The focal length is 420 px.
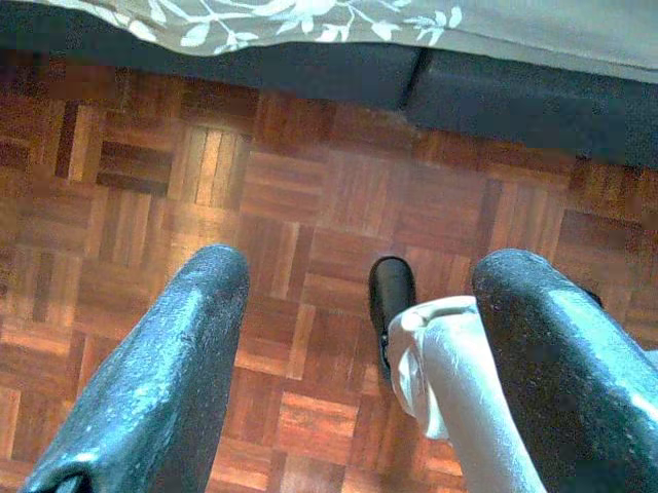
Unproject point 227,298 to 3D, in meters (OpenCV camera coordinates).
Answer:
(-0.021, 0.011, 0.084)

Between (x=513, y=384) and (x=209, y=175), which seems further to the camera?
(x=209, y=175)

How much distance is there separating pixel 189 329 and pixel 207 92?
2.350ft

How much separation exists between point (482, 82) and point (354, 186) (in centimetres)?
30.2

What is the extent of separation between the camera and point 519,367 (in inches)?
3.24

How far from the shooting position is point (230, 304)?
0.282 feet

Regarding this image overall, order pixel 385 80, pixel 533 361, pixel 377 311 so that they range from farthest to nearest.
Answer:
pixel 377 311, pixel 385 80, pixel 533 361

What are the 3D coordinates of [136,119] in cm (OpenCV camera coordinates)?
(-34.0, -21.6, 71.3)

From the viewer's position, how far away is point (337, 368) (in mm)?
708

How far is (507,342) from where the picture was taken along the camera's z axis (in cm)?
8.9

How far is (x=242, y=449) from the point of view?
0.74 meters

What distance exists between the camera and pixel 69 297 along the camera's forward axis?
2.423ft

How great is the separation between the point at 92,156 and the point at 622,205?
2.962ft

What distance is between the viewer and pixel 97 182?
2.382 ft

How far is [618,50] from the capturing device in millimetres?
340

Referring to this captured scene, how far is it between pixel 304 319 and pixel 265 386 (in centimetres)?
13.9

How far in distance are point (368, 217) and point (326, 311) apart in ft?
0.58

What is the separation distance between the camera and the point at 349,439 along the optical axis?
718 millimetres

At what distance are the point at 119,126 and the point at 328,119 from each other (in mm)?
364

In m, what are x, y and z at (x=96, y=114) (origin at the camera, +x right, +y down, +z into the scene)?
(-0.412, -0.226, 0.715)

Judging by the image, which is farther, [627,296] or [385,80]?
[627,296]

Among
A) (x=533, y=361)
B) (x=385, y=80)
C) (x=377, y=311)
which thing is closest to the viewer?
(x=533, y=361)

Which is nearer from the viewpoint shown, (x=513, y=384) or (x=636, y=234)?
(x=513, y=384)
